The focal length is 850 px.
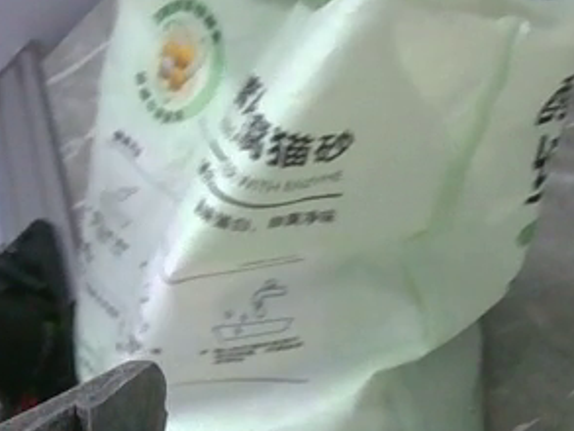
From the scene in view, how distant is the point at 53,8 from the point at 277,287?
0.54m

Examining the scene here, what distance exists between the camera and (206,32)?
335 millimetres

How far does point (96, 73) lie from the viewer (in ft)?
2.24

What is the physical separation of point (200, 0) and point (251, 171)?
12.1 centimetres

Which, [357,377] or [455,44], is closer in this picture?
[455,44]

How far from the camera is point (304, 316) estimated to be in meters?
0.27

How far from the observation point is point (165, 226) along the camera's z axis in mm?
341

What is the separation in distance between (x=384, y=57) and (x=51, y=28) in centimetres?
57.5

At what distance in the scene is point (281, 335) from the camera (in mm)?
276

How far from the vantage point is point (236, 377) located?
28.5 cm

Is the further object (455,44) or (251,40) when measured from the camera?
(251,40)

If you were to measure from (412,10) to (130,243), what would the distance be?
6.70 inches

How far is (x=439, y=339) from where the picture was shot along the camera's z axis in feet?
0.91

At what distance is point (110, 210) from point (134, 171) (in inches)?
0.81

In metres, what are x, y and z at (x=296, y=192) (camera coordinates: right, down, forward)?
(0.004, -0.006, 0.245)

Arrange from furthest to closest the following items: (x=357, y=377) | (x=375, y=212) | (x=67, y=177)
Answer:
(x=67, y=177)
(x=357, y=377)
(x=375, y=212)

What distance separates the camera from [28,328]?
0.54 meters

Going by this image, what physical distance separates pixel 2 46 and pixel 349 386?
0.57 m

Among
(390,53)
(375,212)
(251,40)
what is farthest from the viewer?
(251,40)

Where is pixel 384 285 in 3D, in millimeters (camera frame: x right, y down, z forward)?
(32, 22, 270)

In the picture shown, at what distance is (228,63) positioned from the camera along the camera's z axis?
0.33 m

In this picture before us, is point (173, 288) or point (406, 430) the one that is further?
point (406, 430)

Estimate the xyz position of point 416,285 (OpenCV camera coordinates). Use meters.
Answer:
(0.042, 0.022, 0.271)
